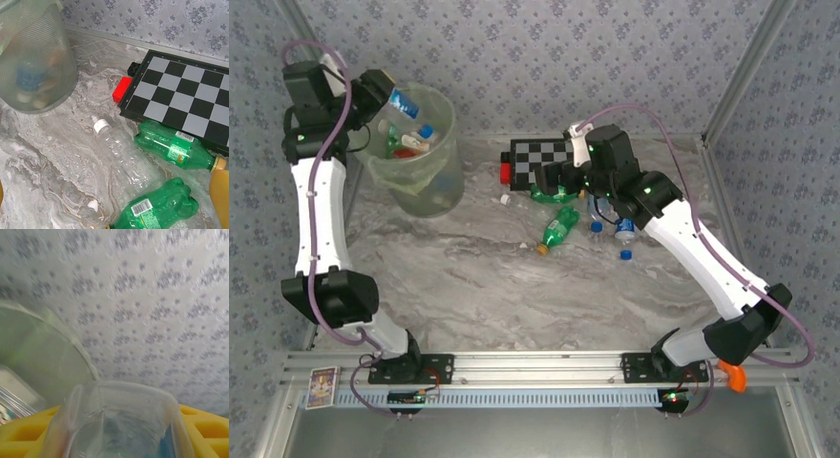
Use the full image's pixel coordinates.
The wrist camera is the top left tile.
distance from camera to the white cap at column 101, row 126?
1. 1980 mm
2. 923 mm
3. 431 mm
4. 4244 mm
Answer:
3. 431 mm
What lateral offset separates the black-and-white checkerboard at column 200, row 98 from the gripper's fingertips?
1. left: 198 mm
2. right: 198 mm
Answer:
2. right: 198 mm
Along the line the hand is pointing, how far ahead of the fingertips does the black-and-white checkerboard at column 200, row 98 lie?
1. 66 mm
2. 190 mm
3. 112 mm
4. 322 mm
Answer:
4. 322 mm
